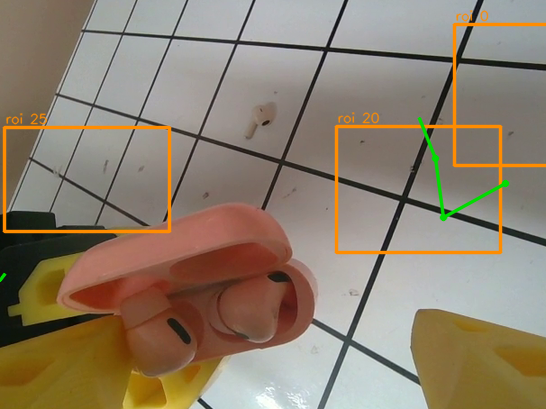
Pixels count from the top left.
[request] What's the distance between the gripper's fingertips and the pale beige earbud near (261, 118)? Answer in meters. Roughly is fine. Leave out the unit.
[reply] 0.23
